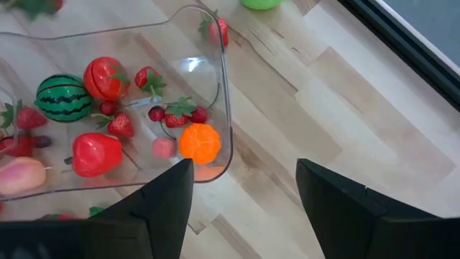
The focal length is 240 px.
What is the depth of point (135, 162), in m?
0.326
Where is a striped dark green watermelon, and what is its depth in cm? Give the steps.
Pixel: (62, 98)
Opposite edges: (59, 121), (69, 75)
Apparent size = sqrt((69 - 59)^2 + (121 - 75)^2) = 47 px
True size: about 5.9 cm
Distance = focal length * true size / apparent size = 240 * 5.9 / 47 = 30.1 cm
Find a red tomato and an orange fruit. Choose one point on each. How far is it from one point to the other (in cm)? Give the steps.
Red tomato: pixel (103, 77), depth: about 28.0 cm
Orange fruit: pixel (199, 142), depth: about 28.2 cm
Offset in the image plane: about 14.0 cm
Depth offset = 28.2 - 28.0 = 0.2 cm
Total distance = sqrt(offset in the image plane^2 + depth offset^2) = sqrt(14.0^2 + 0.2^2) = 14.0 cm
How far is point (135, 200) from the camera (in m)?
0.066
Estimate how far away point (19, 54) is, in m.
0.349
